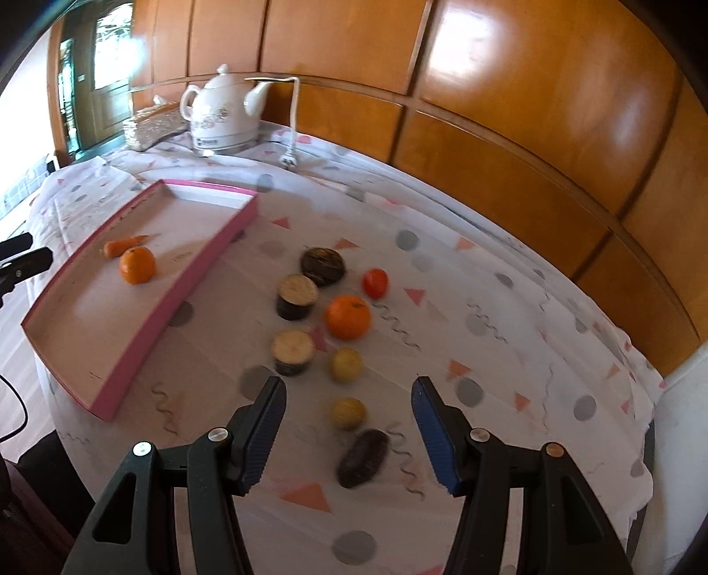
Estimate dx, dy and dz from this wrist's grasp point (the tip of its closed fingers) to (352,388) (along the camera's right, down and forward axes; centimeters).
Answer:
(0.3, 2.9, 8.6)

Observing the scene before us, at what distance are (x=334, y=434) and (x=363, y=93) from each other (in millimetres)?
513

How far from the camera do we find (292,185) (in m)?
0.355

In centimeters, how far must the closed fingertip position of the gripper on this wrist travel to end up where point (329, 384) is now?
8.9

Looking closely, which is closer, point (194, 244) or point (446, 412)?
point (446, 412)

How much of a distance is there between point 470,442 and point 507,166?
41.7 centimetres

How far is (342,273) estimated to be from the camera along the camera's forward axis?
272 millimetres

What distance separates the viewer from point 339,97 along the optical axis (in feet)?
1.293

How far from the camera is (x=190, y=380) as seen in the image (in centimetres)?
18.7

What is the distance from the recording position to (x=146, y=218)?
289mm

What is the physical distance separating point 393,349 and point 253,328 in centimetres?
12.8

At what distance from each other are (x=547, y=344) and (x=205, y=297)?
1.233 ft

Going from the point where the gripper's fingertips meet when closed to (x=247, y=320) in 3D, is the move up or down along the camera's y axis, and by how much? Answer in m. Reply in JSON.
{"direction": "up", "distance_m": 0.026}

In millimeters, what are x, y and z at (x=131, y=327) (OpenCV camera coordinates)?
(-203, 18, 195)

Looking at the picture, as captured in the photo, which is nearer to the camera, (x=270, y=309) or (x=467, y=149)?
(x=270, y=309)

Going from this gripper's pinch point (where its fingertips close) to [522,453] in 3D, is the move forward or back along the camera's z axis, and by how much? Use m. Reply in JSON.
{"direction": "back", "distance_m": 0.065}

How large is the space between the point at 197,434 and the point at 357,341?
0.517ft

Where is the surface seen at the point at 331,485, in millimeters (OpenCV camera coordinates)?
(-12, 125, 162)

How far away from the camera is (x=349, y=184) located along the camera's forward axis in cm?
40.5

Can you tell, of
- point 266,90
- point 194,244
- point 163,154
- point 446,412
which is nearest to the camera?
point 446,412

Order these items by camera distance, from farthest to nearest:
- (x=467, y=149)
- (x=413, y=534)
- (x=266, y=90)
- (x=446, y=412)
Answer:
(x=266, y=90) → (x=467, y=149) → (x=413, y=534) → (x=446, y=412)

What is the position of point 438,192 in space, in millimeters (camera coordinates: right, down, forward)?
(150, -192, 405)

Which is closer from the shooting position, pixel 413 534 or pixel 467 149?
pixel 413 534

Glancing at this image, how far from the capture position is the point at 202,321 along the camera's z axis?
0.726 ft

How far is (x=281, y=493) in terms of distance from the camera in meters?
0.151

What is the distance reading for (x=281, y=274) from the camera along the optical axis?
27.4 cm

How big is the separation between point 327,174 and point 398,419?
391 millimetres
